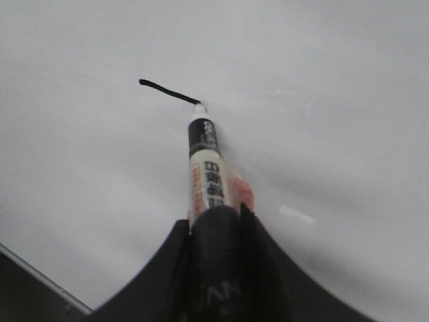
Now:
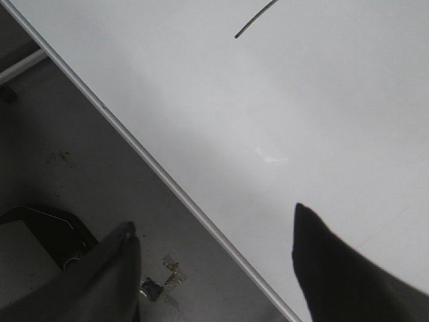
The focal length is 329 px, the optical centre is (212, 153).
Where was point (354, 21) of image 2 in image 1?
[269, 158]
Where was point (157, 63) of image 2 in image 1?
[83, 238]
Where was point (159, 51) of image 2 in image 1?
[80, 226]
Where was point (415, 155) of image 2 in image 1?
out of view
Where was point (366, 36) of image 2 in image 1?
[293, 172]
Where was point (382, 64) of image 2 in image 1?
[331, 202]
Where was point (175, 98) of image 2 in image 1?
[118, 272]
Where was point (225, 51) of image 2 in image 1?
[143, 216]
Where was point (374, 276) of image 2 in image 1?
on the gripper
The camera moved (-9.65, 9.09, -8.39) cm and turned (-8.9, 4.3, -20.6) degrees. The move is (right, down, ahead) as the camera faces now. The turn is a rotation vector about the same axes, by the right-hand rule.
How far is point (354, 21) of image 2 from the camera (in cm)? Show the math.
Same point in image 1: (269, 158)
Lens distortion: small
With the camera's turn undone = (269, 158) rotated by (8.9, -4.3, 20.6) degrees = (248, 123)
Parallax in x = 248 - 354 = -106 px
Pixels from centre = 248 - 212 = 36 px
Depth = (focal length * move right - pixels from centre * move ahead) / parallax = (329 * (-9.65) - 36 * (-8.39)) / (-106) = (-3174.85 - (-302.04)) / (-106) = -2872.81 / (-106) = 27.1 cm
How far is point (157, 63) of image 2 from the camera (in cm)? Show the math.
Same point in image 1: (83, 238)
Lens distortion: small
With the camera's turn undone = (83, 238) rotated by (8.9, -4.3, 20.6) degrees = (43, 133)
Parallax in x = 43 - 157 = -114 px
Pixels from centre = 43 - 212 = -169 px
Depth = (focal length * move right - pixels from centre * move ahead) / parallax = (329 * (-9.65) - (-169) * (-8.39)) / (-114) = (-3174.85 - 1417.91) / (-114) = -4592.76 / (-114) = 40.3 cm
